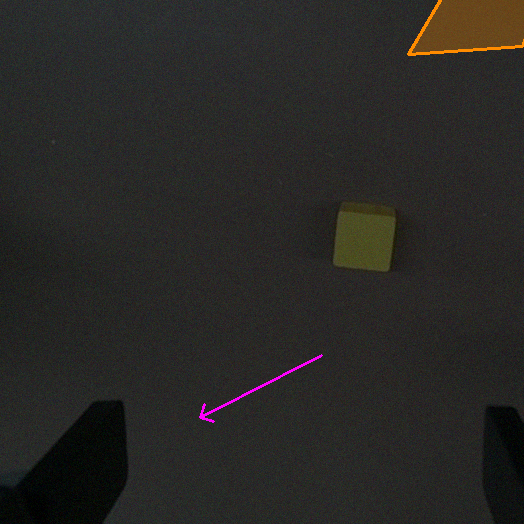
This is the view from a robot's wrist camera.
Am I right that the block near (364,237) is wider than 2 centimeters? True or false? True
